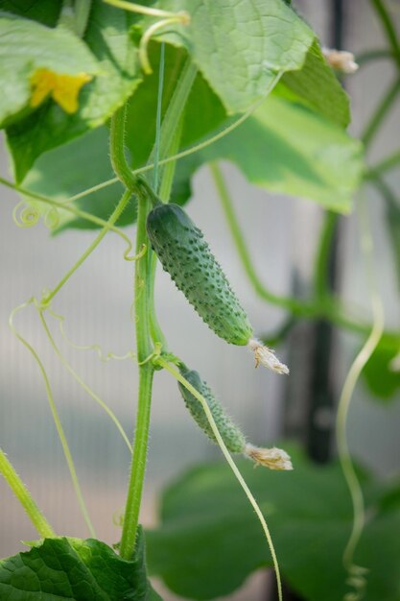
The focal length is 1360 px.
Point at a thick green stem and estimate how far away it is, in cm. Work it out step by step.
Location: (145, 299)
Edge pixels: (129, 556), (187, 64)
Span in pixels = √((187 − 129)² + (556 − 64)²) = 495 px
Actual span ≈ 24.8 cm
Depth = focal length × actual span / span in pixels = 1360 × 24.8 / 495 = 68.1 cm
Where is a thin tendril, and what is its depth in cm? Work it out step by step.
Location: (55, 417)
Edge pixels: (18, 305), (95, 536)
Span in pixels = √((95 − 18)² + (536 − 305)²) = 243 px
Actual span ≈ 14.0 cm
Depth = focal length × actual span / span in pixels = 1360 × 14.0 / 243 = 78.4 cm
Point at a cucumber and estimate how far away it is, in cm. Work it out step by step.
Location: (197, 273)
Edge pixels: (154, 207), (244, 345)
Span in pixels = √((244 − 154)² + (345 − 207)²) = 165 px
Actual span ≈ 7.8 cm
Depth = focal length × actual span / span in pixels = 1360 × 7.8 / 165 = 64.3 cm
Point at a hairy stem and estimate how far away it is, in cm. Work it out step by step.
Location: (143, 390)
Edge pixels: (129, 557), (146, 200)
Span in pixels = √((146 − 129)² + (557 − 200)²) = 357 px
Actual span ≈ 17.8 cm
Depth = focal length × actual span / span in pixels = 1360 × 17.8 / 357 = 67.8 cm
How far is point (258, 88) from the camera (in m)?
0.61
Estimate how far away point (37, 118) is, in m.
0.65
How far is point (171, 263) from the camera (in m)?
0.65
